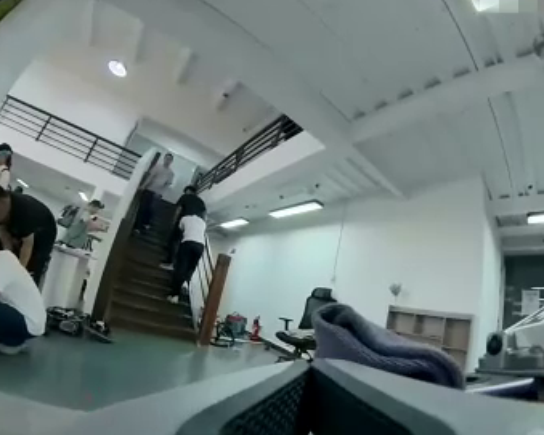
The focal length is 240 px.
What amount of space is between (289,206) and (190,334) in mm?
2395

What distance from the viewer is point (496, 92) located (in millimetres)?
1129

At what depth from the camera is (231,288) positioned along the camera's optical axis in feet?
18.74

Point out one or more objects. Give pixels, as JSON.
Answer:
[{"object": "cloth", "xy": [382, 345]}]

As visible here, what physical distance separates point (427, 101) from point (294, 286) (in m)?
3.26

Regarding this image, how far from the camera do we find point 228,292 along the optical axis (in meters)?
5.77

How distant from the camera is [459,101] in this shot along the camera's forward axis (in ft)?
4.46

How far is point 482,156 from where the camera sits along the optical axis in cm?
191.6

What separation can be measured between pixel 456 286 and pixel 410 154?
148.7cm

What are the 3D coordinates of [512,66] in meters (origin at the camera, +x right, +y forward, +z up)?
(1.525, 1.007, 1.082)

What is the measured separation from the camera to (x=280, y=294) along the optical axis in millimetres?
4170

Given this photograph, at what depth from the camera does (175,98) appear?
7189 mm

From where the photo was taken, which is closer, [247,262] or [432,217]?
[432,217]

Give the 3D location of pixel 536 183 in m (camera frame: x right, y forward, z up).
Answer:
(3.025, 1.823, 0.497)

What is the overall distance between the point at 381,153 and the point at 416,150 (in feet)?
1.25

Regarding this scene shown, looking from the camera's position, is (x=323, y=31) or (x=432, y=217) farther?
(x=432, y=217)

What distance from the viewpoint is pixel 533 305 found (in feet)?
8.48

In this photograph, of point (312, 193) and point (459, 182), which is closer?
point (459, 182)
